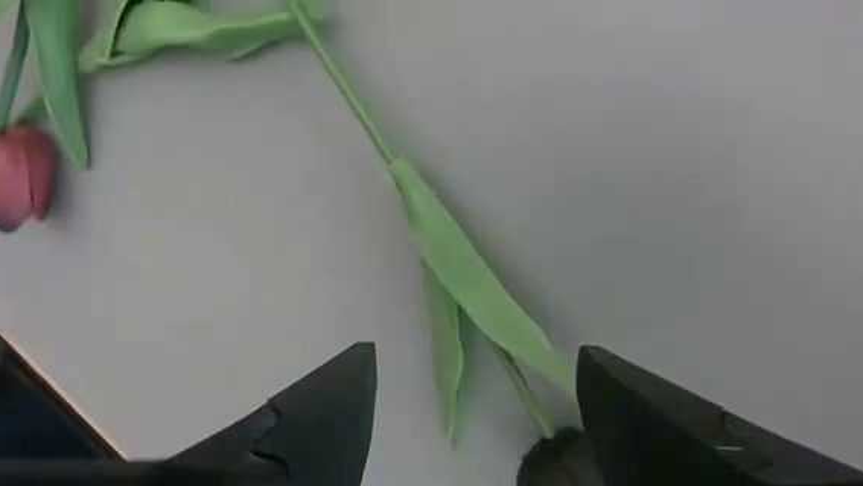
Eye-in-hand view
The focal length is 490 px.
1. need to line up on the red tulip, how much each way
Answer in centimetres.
19.0 cm to the left, 2.9 cm up
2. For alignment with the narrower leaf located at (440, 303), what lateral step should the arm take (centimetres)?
0.9 cm to the left
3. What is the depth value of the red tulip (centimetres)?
20.3 cm
